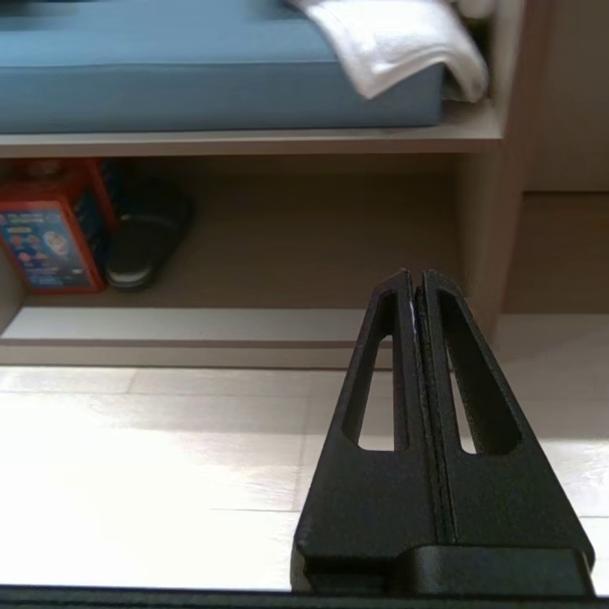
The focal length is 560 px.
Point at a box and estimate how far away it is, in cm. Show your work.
Pixel: (43, 212)
Opposite edges: (33, 176), (65, 293)
Span in pixels = sqrt((65 - 33)**2 + (293 - 176)**2) = 121 px
Real span ~ 20.4 cm
Depth = focal length * real span / span in pixels = 560 * 20.4 / 121 = 94.4 cm
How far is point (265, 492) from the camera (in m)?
0.804
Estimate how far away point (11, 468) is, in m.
0.840
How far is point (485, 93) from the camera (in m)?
0.698
